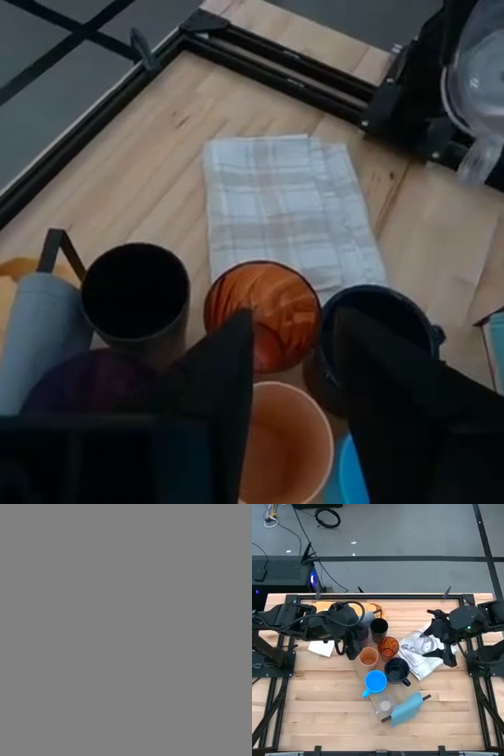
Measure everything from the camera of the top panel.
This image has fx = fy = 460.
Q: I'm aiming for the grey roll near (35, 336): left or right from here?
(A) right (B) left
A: (B) left
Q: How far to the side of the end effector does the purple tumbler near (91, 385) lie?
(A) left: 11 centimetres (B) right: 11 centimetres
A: (A) left: 11 centimetres
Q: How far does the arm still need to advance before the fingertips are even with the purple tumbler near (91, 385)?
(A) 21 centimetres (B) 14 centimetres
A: (B) 14 centimetres
